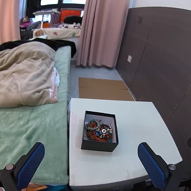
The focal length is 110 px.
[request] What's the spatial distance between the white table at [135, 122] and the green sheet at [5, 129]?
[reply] 52.6 centimetres
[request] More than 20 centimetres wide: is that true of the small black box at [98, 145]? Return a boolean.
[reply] false
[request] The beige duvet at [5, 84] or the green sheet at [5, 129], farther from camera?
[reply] the beige duvet
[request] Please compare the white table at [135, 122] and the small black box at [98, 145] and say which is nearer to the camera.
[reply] the small black box
